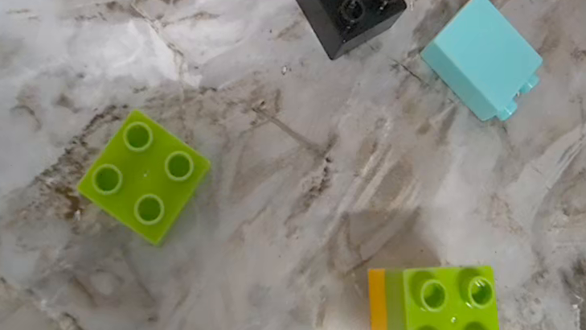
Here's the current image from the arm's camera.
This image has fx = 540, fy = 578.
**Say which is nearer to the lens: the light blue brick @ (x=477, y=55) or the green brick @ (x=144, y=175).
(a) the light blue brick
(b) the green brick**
b

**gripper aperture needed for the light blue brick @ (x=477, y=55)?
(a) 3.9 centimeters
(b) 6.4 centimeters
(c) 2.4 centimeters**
a

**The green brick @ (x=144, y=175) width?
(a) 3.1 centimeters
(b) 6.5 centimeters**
a

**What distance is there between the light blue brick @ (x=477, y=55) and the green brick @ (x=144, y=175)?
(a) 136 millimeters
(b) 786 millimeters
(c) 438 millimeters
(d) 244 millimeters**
a

